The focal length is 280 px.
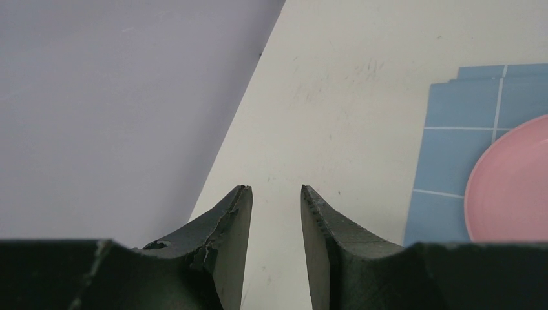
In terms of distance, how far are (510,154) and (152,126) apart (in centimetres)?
56.7

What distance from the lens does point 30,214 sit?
1.465ft

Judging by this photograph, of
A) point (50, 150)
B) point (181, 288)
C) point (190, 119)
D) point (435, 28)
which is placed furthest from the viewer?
point (190, 119)

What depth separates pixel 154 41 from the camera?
52.8 cm

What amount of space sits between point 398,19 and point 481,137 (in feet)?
0.792

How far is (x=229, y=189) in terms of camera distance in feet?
1.836

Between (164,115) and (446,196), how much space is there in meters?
0.514

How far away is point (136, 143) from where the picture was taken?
0.545 metres

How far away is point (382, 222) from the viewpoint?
1.162 ft

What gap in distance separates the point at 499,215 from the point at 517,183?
37 millimetres

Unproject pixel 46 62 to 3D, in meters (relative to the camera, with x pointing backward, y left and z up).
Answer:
(-0.422, 0.353, 0.145)

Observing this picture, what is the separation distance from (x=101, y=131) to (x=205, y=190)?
225mm

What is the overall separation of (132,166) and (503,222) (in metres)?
0.581

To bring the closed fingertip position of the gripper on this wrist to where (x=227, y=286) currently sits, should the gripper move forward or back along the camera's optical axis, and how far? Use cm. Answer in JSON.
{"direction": "back", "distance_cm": 6.1}

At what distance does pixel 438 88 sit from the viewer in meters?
0.369

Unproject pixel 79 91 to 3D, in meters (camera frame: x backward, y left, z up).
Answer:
(-0.459, 0.329, 0.110)

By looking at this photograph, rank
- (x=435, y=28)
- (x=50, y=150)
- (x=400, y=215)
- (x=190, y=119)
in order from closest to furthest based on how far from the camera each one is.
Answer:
(x=400, y=215), (x=435, y=28), (x=50, y=150), (x=190, y=119)

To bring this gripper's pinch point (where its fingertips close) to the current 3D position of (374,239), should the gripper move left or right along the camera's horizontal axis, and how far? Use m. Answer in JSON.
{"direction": "right", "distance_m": 0.029}

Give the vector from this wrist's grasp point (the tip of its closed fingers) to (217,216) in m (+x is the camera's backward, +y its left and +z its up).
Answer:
(0.051, 0.020, -0.002)

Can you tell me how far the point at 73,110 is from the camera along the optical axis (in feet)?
1.509

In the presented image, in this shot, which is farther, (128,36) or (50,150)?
(128,36)

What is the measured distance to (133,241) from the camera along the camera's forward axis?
583 mm

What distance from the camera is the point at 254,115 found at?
23.31 inches

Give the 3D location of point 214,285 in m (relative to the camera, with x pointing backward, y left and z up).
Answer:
(-0.071, 0.016, -0.032)

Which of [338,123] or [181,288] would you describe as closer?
[181,288]

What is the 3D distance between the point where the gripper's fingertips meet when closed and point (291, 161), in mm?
336

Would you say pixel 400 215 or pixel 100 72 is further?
pixel 100 72
